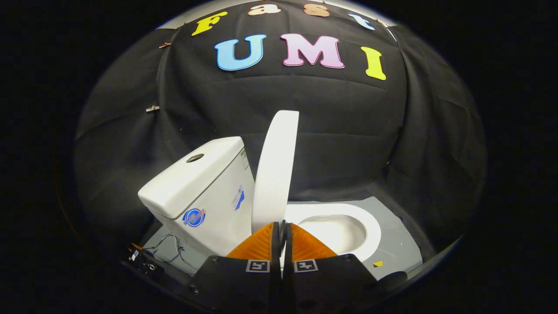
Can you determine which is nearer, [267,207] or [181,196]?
[267,207]

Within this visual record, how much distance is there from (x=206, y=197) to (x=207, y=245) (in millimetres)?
111

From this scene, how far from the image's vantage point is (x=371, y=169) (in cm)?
93.0

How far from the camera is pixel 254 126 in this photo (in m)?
0.79

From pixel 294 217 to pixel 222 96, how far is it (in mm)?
801

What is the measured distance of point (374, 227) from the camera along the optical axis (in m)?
0.37

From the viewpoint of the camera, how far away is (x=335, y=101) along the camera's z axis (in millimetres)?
689

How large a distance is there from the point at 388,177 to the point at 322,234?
2.839ft

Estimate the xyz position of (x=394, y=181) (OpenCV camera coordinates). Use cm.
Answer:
(87.8, 16.6, 86.6)

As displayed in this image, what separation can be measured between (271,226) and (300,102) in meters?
0.74

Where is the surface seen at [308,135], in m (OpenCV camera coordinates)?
(0.146, -0.179, 0.805)

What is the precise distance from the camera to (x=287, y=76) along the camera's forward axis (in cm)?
63.4

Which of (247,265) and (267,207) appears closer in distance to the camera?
(247,265)

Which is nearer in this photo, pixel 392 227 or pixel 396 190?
pixel 392 227

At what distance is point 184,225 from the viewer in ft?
0.53

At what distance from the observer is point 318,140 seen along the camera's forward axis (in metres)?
0.82

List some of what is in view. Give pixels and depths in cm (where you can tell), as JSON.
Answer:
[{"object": "toilet lid", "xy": [275, 170], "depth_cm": 14.2}, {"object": "flush button", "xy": [195, 158], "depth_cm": 29.4}, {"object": "floor panel", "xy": [396, 244]}, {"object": "open bowl", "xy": [338, 230], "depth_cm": 47.2}, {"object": "cistern", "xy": [200, 192], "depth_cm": 21.5}]

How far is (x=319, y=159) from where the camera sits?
0.89m
